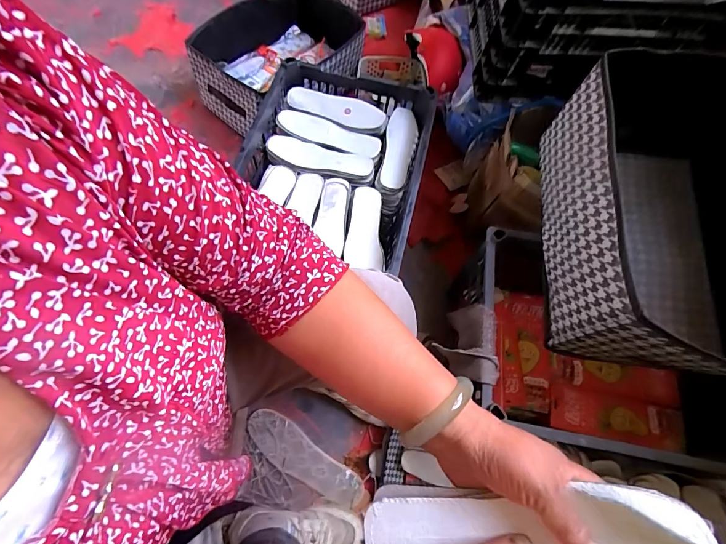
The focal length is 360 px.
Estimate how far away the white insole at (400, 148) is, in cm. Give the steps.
Edges: (406, 108), (392, 191)
True size ≈ 17.7 cm
Apparent size = √((406 − 392)² + (191 − 108)²) = 84 px
Depth = focal length × true size ÷ apparent size = 360 × 17.7 ÷ 84 = 75.9 cm
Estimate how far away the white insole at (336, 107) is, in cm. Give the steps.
Edges: (287, 92), (386, 124)
True size ≈ 22.3 cm
Apparent size = √((386 − 287)² + (124 − 92)²) = 104 px
Depth = focal length × true size ÷ apparent size = 360 × 22.3 ÷ 104 = 77.2 cm
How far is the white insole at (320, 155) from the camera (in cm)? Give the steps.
Edges: (265, 145), (374, 174)
True size ≈ 24.0 cm
Apparent size = √((374 − 265)² + (174 − 145)²) = 113 px
Depth = focal length × true size ÷ apparent size = 360 × 24.0 ÷ 113 = 76.5 cm
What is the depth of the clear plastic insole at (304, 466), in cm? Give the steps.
Edges: (248, 483), (363, 483)
True size ≈ 22.5 cm
Apparent size = 363 − 248 = 115 px
Depth = focal length × true size ÷ apparent size = 360 × 22.5 ÷ 115 = 70.4 cm
